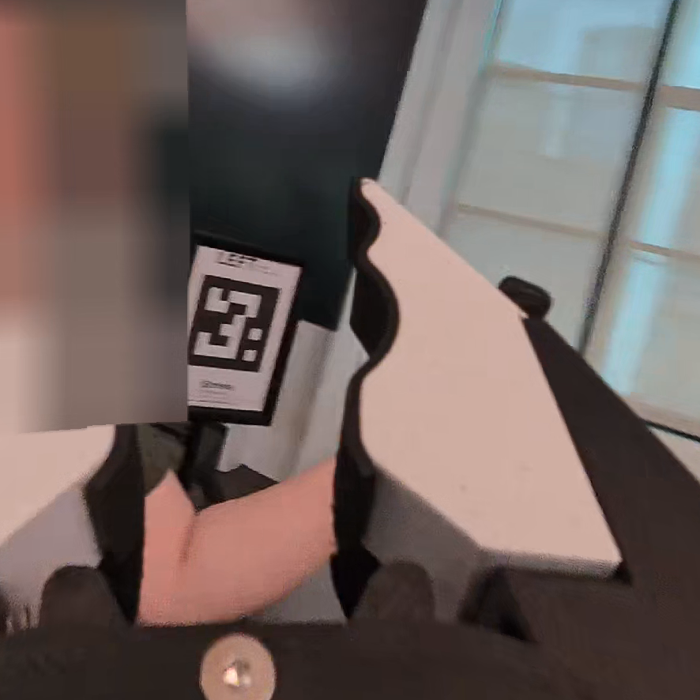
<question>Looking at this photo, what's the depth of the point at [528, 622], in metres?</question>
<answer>I'd estimate 0.066m.</answer>
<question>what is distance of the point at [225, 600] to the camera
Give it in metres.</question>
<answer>About 0.583m from the camera.</answer>
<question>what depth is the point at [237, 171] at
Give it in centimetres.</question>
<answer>169.8cm or so.</answer>
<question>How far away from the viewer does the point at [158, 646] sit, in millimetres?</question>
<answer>Estimated at 55mm.</answer>
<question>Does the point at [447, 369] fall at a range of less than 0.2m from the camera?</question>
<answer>Yep.</answer>
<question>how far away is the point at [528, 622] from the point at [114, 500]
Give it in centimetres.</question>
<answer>My estimate is 4.4cm.</answer>
